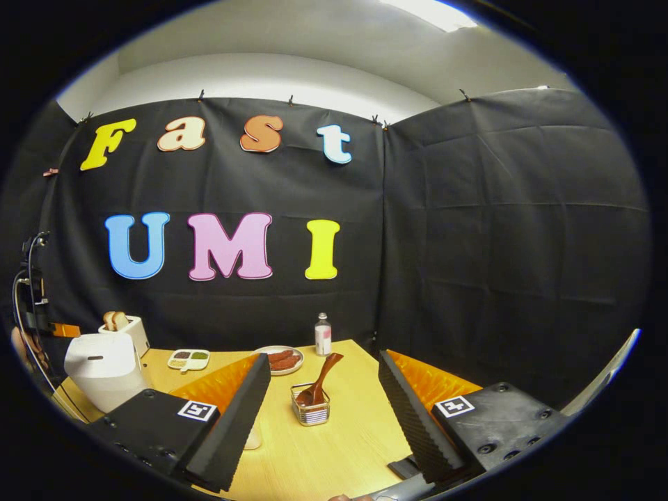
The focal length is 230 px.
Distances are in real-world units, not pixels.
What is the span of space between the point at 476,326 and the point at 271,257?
932mm

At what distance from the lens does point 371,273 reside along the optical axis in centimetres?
115.4

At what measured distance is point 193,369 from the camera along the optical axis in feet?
1.754

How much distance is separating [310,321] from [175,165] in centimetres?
100.9

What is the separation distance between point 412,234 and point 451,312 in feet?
1.531

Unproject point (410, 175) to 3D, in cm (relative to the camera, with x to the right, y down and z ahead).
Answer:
(42.2, -47.0, 111.0)

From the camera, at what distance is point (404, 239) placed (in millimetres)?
1099

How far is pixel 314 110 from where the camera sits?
105.1cm

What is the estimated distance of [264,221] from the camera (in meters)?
0.901

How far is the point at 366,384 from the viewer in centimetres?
54.8

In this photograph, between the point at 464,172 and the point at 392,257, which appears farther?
the point at 392,257

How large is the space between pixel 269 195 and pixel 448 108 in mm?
1144

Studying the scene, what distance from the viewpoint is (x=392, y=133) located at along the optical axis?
48.40 inches

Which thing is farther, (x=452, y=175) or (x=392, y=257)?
(x=392, y=257)

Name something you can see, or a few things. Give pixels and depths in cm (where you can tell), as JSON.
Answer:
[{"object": "wire chopstick holder", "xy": [310, 414]}, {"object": "small bottle", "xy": [322, 335], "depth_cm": 73.6}]

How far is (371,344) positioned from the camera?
45.42 inches

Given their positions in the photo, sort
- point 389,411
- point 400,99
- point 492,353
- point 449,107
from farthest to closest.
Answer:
point 400,99 > point 449,107 > point 492,353 > point 389,411

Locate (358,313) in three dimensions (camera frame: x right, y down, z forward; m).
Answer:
(0.127, 0.370, 1.110)
